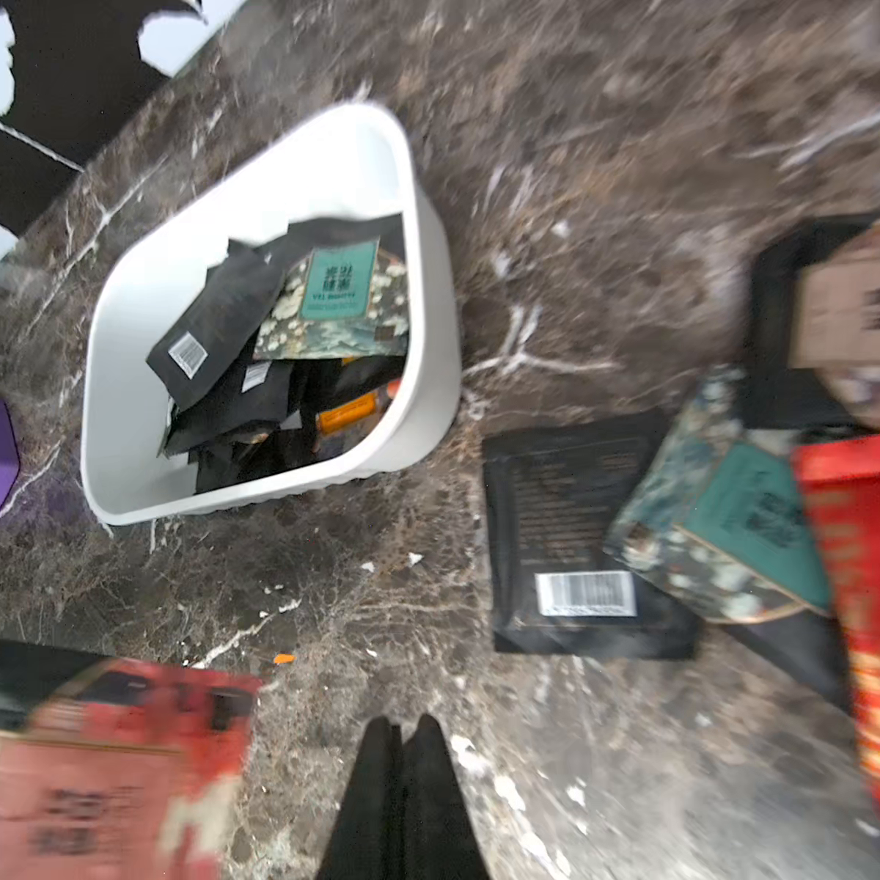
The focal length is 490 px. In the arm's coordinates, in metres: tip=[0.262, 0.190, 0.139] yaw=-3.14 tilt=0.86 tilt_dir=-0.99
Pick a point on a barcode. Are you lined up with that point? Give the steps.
Barcode: at (576, 594)
Going straight down, the gripper lands at: (567, 650)
Error right in the picture ≈ 0.005 m
Error up in the picture ≈ 0.021 m
Picture right, in the arm's axes = (cos(yaw), sin(yaw)) = (cos(-3.14), sin(-3.14)) = (-1.000, -0.002)
Picture up, in the arm's axes = (-sin(yaw), cos(yaw)) = (0.002, -1.000)
Move = error right × picture right + error up × picture up = 0.005 × (-1.000, -0.002) + 0.021 × (0.002, -1.000) = (-0.005, -0.021) m
Target = tip + move = (0.262, 0.190) + (-0.005, -0.021) = (0.257, 0.169) m
Length of the move = √((-0.005)² + (-0.021)²) = 0.022 m
Lined up (within 0.02 m)? 0.022 ≥ 0.02, so no
